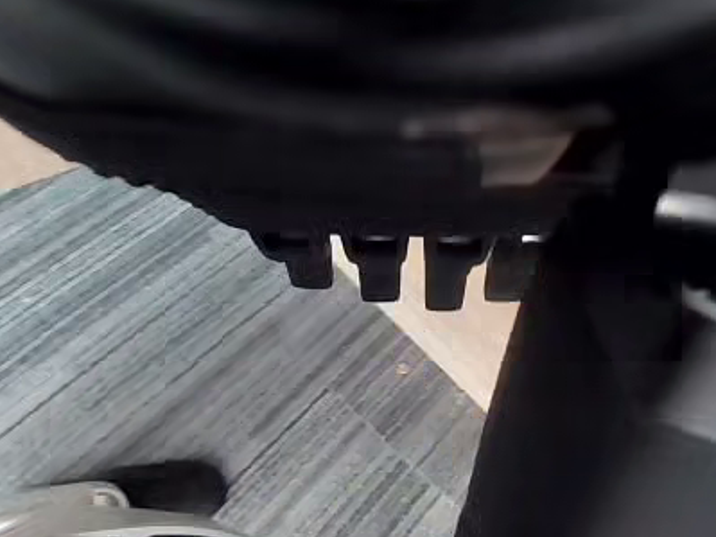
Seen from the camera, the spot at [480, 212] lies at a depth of 6 cm.
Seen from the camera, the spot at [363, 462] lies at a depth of 57 cm.
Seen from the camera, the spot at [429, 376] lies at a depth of 63 cm.
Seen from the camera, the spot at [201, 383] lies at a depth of 57 cm.
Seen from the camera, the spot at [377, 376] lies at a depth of 62 cm.
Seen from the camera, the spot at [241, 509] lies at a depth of 53 cm.
